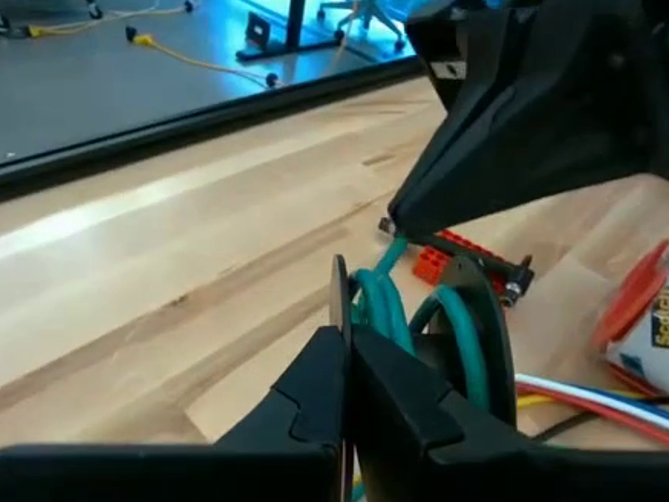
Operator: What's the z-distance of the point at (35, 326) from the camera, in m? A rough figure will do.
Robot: 0.25 m
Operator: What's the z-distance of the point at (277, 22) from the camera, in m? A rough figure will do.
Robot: 3.36 m
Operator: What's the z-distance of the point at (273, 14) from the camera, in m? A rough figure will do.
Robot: 3.41 m
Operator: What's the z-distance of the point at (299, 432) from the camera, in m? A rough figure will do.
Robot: 0.06 m
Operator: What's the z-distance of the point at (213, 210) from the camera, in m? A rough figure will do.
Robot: 0.35 m
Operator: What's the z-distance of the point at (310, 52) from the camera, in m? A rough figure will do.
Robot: 3.15 m
